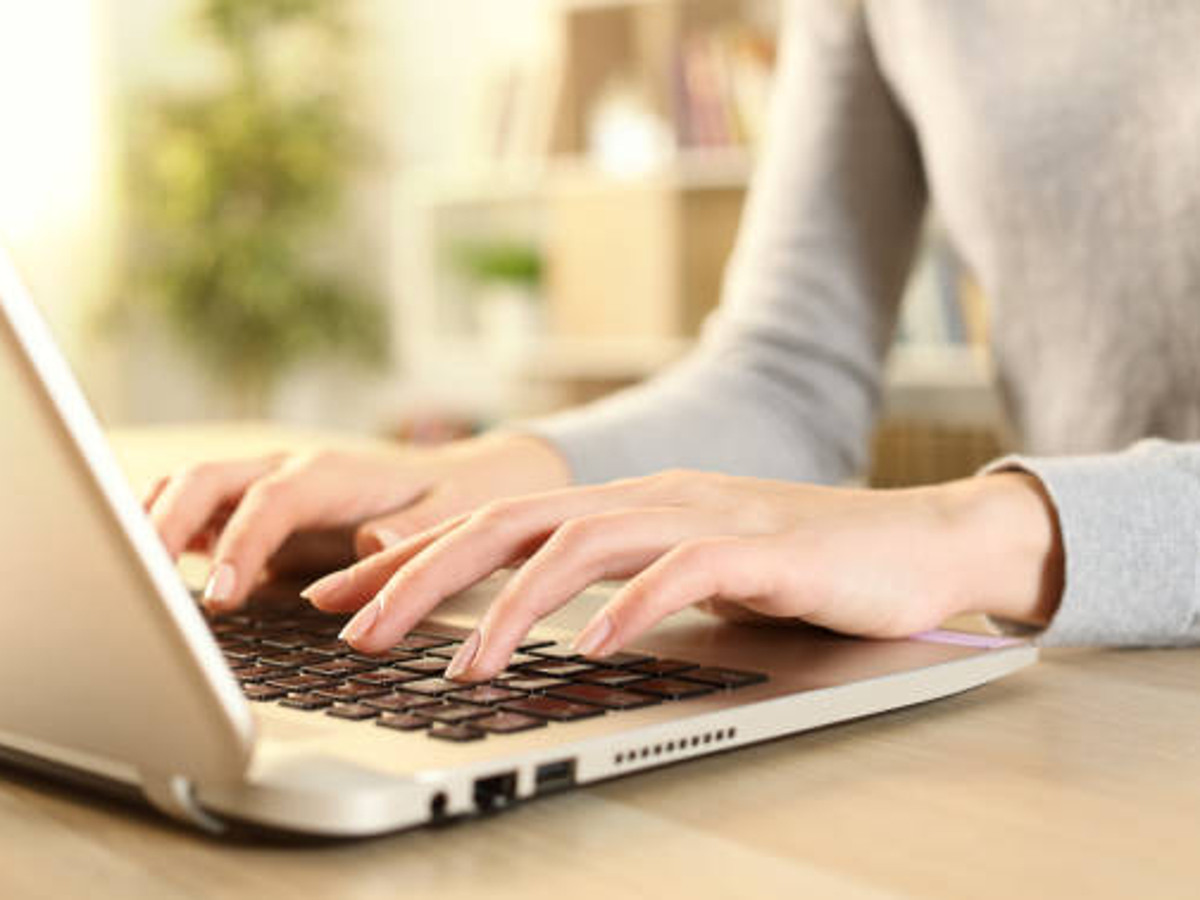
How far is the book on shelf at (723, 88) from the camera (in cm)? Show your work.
Edges: (724, 28), (724, 148)
Actual size ≈ 26.8 cm
Size in pixels = 148 − 28 = 120 px
Focal length ≈ 1580 px
Distance from the camera = focal length × actual size ÷ size in pixels = 1580 × 26.8 ÷ 120 = 352.9 cm
